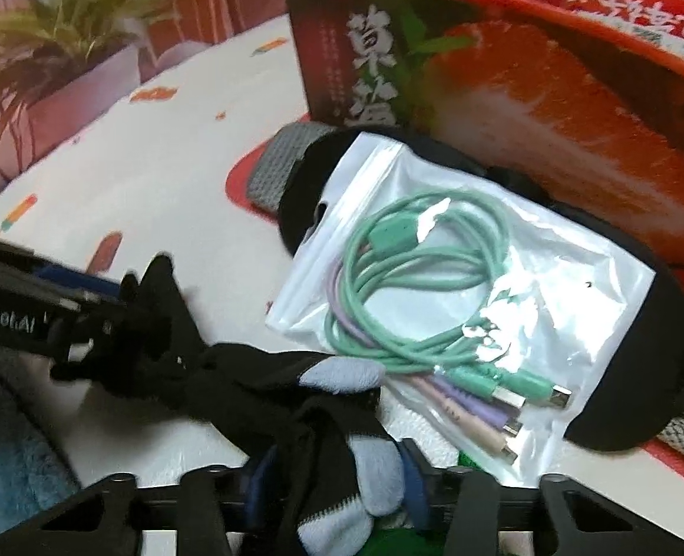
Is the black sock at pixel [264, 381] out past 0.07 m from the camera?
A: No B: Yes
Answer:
B
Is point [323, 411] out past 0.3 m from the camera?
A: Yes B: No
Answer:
B
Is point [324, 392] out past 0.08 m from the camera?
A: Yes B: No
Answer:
A
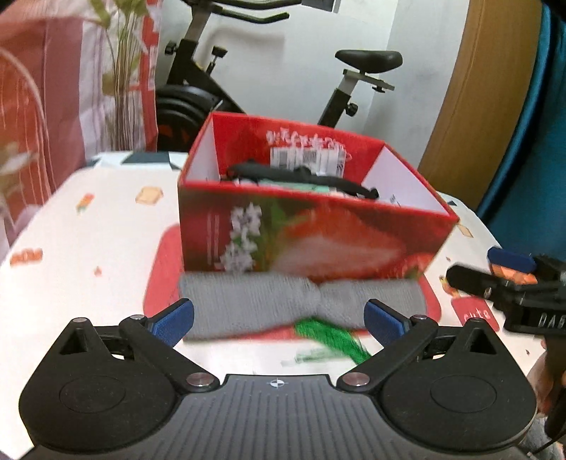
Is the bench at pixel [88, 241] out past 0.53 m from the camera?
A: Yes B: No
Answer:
B
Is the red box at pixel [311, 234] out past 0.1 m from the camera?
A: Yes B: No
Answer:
A
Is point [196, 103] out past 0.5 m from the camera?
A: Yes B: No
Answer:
A
